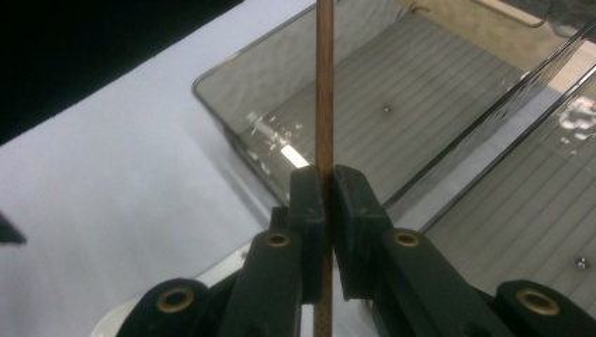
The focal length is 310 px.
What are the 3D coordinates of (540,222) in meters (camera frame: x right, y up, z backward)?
(0.170, -0.038, -0.212)

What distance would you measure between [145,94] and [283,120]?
0.521 ft

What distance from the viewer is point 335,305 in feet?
0.681

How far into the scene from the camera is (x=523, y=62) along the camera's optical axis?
27.2 centimetres

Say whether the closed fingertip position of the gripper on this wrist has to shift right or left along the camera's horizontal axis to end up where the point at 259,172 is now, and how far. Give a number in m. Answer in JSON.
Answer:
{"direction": "left", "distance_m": 0.037}

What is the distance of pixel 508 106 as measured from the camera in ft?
0.659

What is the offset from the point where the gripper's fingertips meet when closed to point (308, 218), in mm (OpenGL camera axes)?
(-6, -5, 39)

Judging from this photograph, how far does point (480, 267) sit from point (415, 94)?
0.153 meters

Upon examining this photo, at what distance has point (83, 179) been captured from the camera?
285 mm

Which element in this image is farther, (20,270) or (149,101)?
(149,101)

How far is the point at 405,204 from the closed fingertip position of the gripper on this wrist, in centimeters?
11.7

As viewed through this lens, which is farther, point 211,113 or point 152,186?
point 152,186

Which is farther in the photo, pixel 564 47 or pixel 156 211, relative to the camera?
pixel 156 211

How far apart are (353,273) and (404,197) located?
103 millimetres

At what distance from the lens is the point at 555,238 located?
206 millimetres

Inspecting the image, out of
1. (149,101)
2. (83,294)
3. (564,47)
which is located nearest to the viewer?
(564,47)

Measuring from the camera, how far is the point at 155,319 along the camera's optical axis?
0.167ft

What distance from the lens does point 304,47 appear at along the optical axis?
0.264m

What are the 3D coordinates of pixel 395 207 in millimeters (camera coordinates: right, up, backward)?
(58, -23, -180)

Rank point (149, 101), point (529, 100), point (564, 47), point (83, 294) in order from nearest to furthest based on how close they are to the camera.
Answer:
point (564, 47)
point (83, 294)
point (529, 100)
point (149, 101)

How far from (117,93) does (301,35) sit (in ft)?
0.712

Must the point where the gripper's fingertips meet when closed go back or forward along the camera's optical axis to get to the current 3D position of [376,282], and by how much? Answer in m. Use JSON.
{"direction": "back", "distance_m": 0.039}

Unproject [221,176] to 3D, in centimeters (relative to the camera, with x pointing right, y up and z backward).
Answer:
(-6.6, -0.7, -26.6)

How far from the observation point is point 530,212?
0.709 feet

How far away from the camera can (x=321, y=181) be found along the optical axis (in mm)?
97

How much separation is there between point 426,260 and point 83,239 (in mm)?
288

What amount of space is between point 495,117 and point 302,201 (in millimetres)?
180
